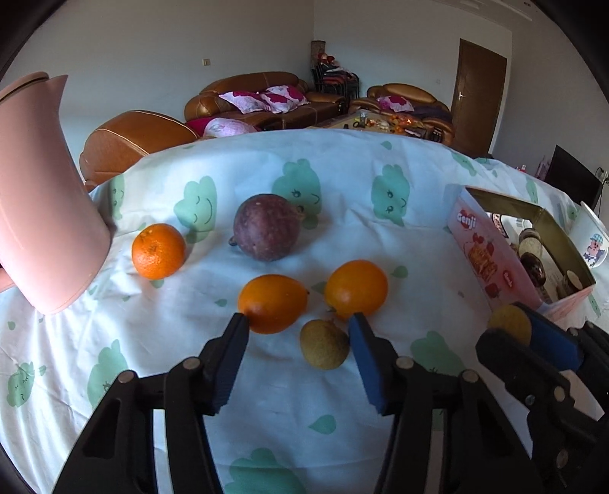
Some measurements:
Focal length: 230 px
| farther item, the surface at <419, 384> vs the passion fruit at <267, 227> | passion fruit at <267, 227> |
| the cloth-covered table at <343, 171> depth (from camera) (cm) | 20.0 |
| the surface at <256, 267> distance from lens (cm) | 17.2 |
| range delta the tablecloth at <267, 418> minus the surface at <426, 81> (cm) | -247.3 |
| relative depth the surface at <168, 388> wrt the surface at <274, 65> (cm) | -242.8 |
